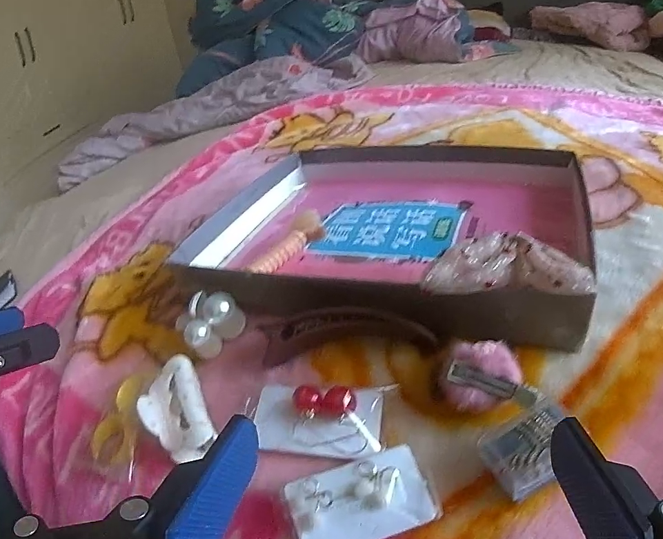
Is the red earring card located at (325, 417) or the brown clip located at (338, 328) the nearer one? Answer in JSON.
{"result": "red earring card"}
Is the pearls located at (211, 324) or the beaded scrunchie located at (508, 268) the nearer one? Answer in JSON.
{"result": "beaded scrunchie"}
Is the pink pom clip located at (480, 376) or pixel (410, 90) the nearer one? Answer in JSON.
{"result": "pink pom clip located at (480, 376)"}
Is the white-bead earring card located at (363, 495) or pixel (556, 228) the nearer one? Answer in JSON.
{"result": "white-bead earring card located at (363, 495)"}
